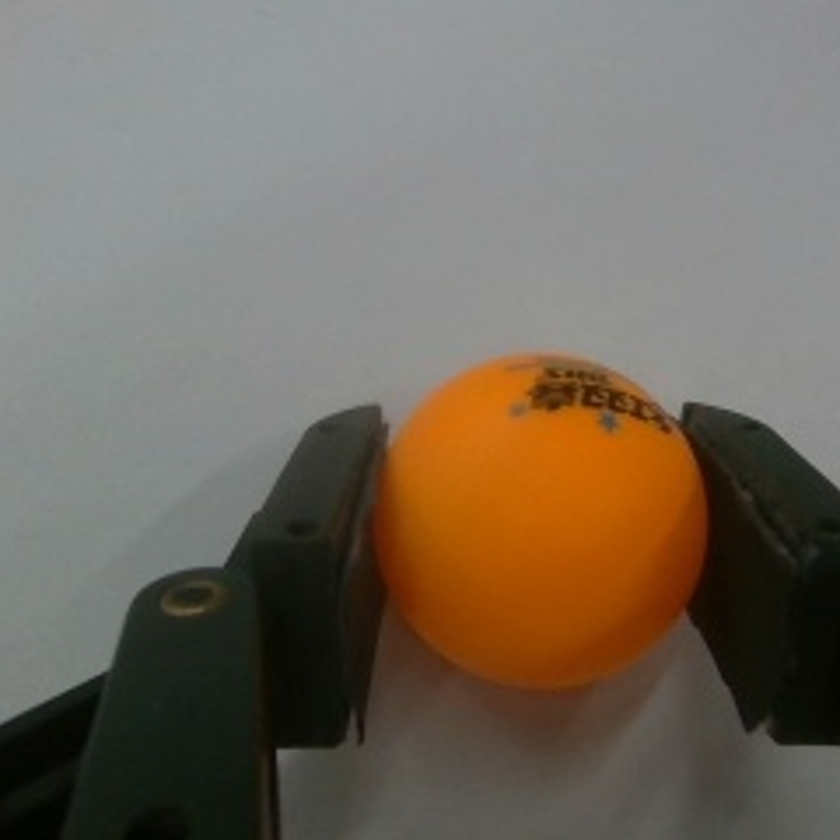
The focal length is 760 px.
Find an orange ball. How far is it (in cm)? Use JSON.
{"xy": [544, 495], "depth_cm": 6.6}
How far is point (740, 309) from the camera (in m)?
0.145
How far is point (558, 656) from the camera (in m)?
0.072
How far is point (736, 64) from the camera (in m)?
0.191
